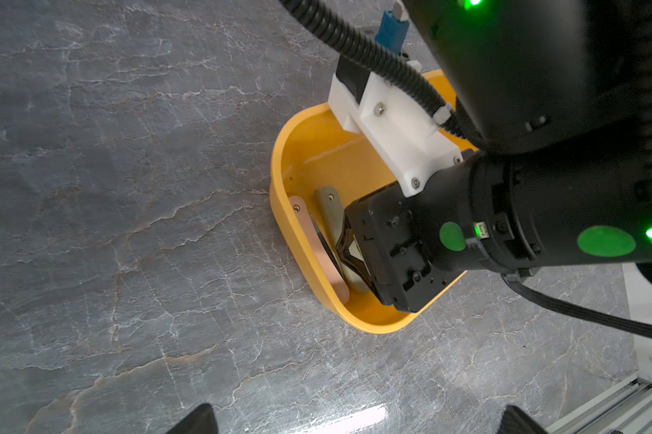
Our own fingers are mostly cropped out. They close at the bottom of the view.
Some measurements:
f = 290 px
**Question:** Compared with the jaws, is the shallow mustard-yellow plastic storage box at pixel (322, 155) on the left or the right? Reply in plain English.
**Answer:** In the photo, the shallow mustard-yellow plastic storage box at pixel (322, 155) is found to the left of the gripper.

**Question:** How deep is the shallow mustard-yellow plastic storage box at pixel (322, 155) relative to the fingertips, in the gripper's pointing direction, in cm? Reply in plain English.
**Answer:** The forward offset of the shallow mustard-yellow plastic storage box at pixel (322, 155) from the gripper's fingertips along the approach axis is 22.3cm.

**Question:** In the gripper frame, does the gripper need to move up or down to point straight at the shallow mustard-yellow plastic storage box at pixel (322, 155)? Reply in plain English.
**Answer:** In the gripper's frame, pointing straight at the shallow mustard-yellow plastic storage box at pixel (322, 155) requires the gripper to move up.

